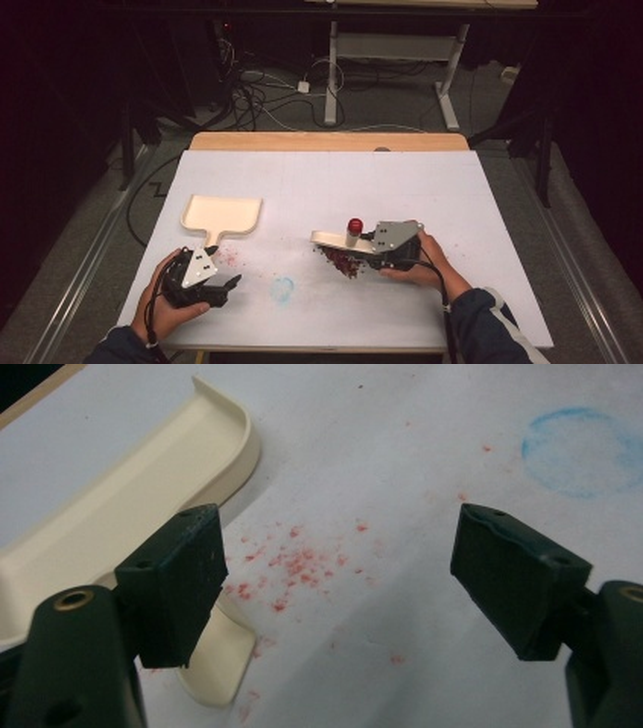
Operator: Is pixel (217, 477) nearer than 300 mm to the camera or not? Answer yes or no.
Robot: Yes.
Operator: Let me know the depth of the dustpan at (120, 523).
Robot: About 195 mm.
Operator: Between pixel (217, 477) and the dustpan at (120, 523), what's the distance?
Robot: About 77 mm.
Operator: How far away from the viewer does pixel (6, 486) sit?
Robot: About 250 mm.
Operator: How far away from the viewer does pixel (190, 577) sit?
Robot: About 83 mm.
Operator: Measure how far pixel (546, 460) and pixel (6, 486) are from each other.
Robot: About 355 mm.
Operator: Give an estimate of the distance between pixel (393, 507) and pixel (190, 577).
Robot: About 99 mm.
